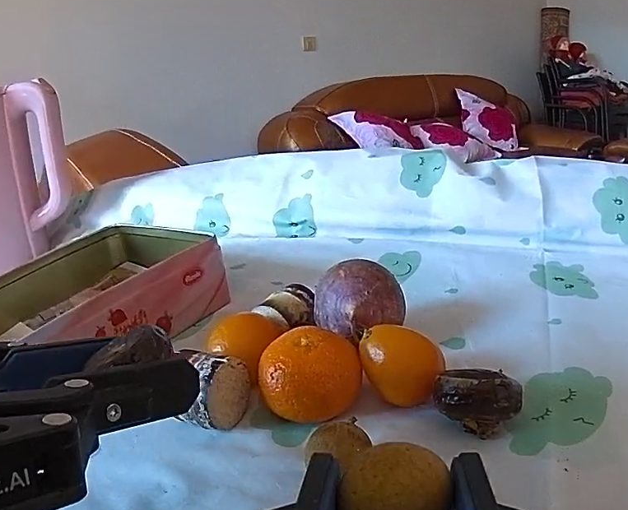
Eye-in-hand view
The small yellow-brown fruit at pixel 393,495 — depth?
~3.8 in
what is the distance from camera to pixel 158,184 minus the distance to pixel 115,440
~12.8 in
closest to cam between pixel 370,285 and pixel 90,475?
pixel 90,475
